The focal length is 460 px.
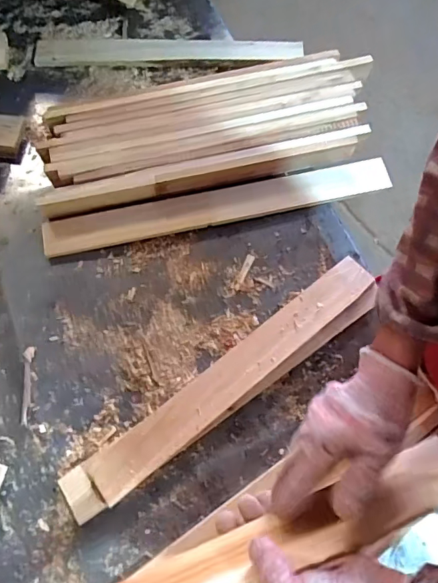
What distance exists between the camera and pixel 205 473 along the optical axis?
0.610 metres

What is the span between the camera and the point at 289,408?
25.02 inches

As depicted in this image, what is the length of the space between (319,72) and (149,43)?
0.316 metres

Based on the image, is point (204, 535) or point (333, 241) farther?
point (333, 241)

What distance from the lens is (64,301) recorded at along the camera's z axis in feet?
2.254

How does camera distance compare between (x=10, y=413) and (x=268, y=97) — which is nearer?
(x=10, y=413)

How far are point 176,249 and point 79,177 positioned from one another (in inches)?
7.25

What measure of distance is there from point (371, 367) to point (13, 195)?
593 millimetres

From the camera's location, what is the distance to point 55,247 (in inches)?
27.45

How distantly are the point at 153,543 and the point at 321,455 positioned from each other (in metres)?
0.285

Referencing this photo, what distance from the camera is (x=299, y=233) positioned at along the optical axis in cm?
70.9

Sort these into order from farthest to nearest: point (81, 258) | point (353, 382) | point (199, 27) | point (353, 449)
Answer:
point (199, 27) → point (81, 258) → point (353, 382) → point (353, 449)

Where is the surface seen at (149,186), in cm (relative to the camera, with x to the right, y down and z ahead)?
(-10.6, -16.1, 68.8)

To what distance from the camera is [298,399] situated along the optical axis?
0.641 metres

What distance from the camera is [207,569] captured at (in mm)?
449

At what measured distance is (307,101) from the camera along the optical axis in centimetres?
71.9

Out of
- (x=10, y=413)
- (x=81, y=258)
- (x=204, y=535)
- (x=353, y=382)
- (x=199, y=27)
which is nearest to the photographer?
(x=353, y=382)

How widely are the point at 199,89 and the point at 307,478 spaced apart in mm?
588

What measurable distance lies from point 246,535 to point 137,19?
2.817ft

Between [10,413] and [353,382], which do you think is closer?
[353,382]

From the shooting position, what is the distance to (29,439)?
629 mm

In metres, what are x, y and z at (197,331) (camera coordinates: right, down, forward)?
(-0.030, 0.056, 0.672)

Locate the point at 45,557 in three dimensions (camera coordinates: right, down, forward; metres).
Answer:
(-0.208, 0.318, 0.584)
